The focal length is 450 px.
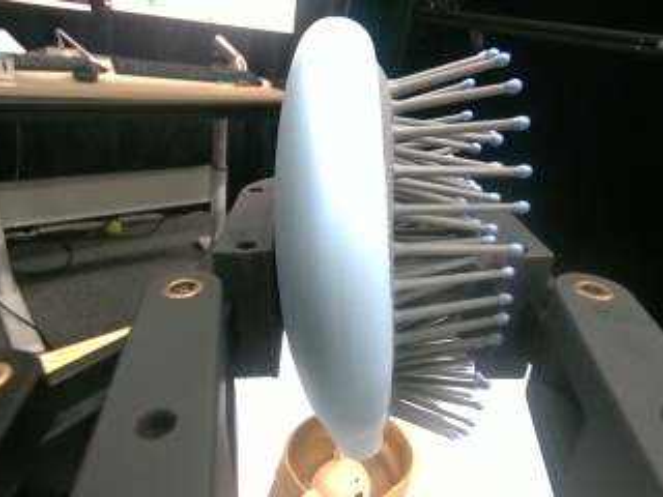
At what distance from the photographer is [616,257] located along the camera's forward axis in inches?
39.97

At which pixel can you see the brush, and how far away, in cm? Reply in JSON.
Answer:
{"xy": [332, 239], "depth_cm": 6.7}

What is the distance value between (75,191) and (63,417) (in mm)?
1677

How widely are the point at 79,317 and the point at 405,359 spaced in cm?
160.7

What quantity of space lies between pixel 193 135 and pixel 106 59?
544mm

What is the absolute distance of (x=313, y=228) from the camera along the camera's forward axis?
68 millimetres

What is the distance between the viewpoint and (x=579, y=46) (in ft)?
3.357

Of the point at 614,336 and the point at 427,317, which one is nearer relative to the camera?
the point at 614,336

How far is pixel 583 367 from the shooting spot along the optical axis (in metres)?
0.064

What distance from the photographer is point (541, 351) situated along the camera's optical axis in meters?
0.082

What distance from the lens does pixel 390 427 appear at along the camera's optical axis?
27.2 centimetres

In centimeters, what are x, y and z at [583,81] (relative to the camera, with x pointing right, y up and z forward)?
(58.5, 38.7, 102.6)

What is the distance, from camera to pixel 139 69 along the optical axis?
129.3cm

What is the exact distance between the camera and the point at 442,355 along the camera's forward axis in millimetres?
90

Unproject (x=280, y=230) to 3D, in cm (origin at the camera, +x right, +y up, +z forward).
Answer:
(-0.8, 0.3, 7.4)

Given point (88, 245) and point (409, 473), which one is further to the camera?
point (88, 245)

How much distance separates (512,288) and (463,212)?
0.018m
